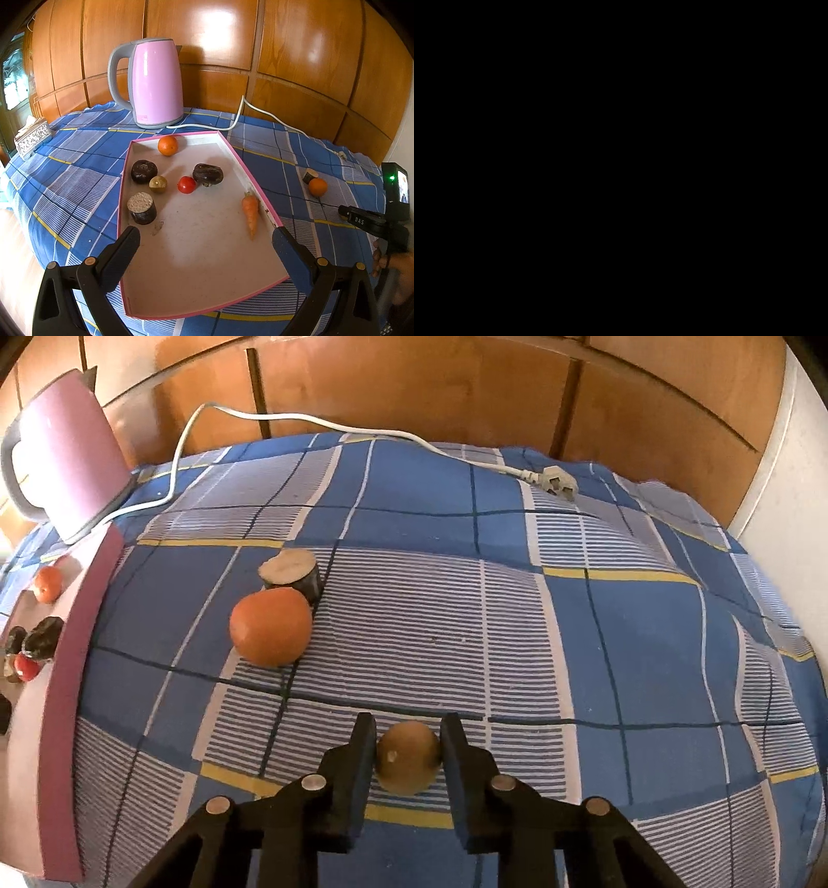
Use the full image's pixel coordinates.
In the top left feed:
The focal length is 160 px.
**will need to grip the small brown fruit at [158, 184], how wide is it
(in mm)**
Something like 27 millimeters.

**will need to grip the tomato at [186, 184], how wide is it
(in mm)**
Something like 27 millimeters.

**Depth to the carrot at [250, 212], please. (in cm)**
The depth is 20.3 centimeters.

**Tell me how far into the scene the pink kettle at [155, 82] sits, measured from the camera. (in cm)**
The camera is 31.1 centimeters from the pink kettle at [155, 82].

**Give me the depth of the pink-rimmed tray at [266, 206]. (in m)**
Maybe 0.200 meters.

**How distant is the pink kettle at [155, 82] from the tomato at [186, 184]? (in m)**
About 0.268 meters.

